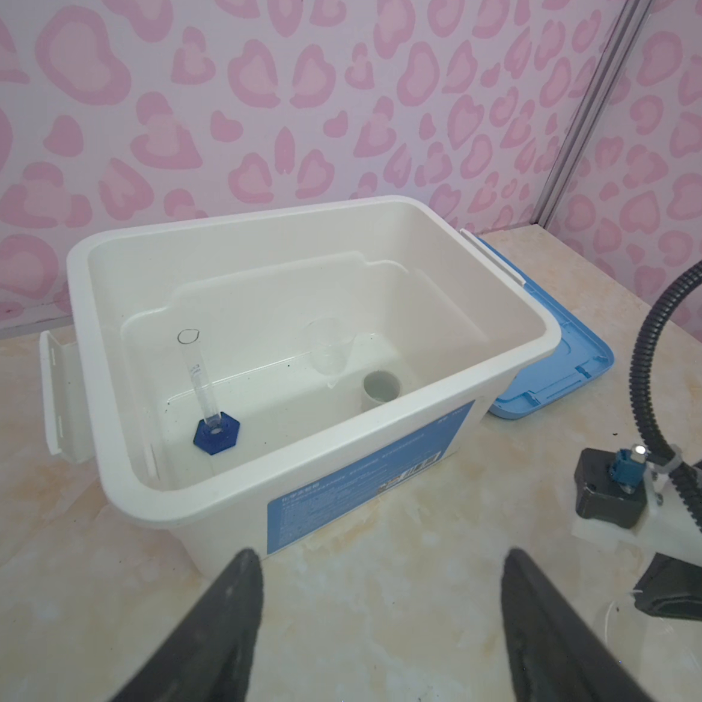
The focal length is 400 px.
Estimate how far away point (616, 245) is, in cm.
80.3
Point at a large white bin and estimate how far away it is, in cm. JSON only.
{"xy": [315, 456], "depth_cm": 21.2}
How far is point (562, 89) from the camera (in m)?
0.716
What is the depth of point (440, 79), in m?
0.577
